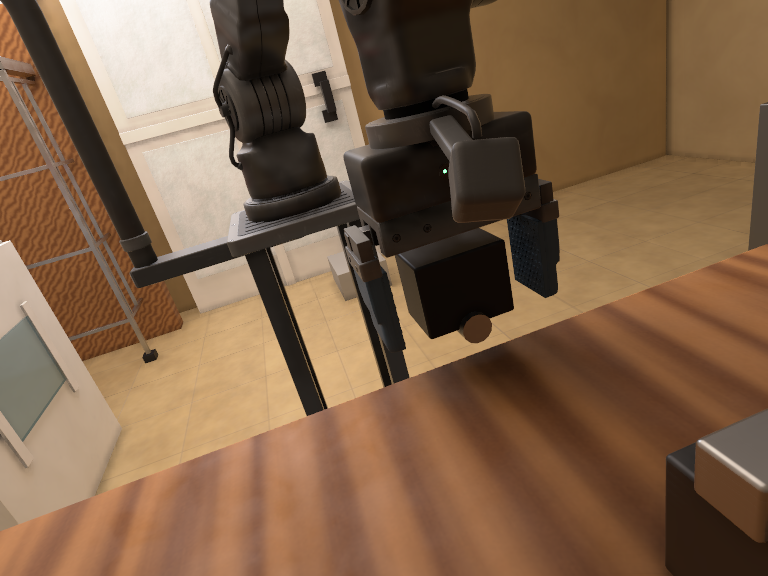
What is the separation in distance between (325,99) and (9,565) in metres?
2.70

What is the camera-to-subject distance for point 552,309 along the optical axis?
1.99 m

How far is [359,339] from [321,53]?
165.4cm

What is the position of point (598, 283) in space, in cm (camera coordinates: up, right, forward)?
(2.0, 96.7, 209.3)

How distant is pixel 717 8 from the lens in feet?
9.62

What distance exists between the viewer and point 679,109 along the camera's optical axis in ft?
11.22

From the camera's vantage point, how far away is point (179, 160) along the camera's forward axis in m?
2.62

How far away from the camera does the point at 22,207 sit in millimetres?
2367

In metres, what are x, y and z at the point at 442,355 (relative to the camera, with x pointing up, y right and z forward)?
(-0.272, 0.236, 1.870)

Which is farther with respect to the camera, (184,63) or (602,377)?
(184,63)

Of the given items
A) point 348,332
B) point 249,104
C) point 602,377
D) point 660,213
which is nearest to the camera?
point 602,377

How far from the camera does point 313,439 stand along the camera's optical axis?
278 mm

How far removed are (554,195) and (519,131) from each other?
3427 mm

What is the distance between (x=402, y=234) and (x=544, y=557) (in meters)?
0.16

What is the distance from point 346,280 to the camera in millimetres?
2541

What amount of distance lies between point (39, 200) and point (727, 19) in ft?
13.55

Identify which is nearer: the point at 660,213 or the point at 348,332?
the point at 348,332

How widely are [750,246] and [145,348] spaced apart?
255.6cm

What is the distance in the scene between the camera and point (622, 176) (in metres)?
3.43

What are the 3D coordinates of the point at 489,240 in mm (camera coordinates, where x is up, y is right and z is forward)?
(29, 65, 286)

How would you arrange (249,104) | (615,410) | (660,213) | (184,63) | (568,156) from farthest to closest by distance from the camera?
1. (568,156)
2. (660,213)
3. (184,63)
4. (249,104)
5. (615,410)

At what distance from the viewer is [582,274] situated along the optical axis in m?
2.21

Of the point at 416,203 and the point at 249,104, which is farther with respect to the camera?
the point at 249,104
